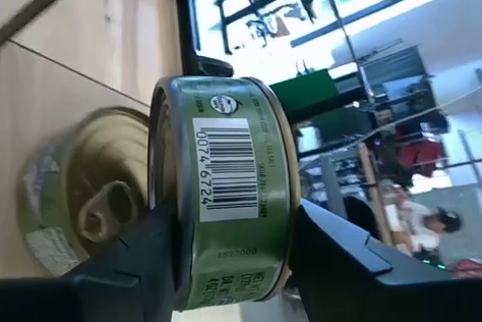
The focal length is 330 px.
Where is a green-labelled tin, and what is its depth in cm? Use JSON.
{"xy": [222, 151], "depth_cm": 9.1}
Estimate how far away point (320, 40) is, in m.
3.653
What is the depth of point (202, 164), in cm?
8.8
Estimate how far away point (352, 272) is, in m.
0.065
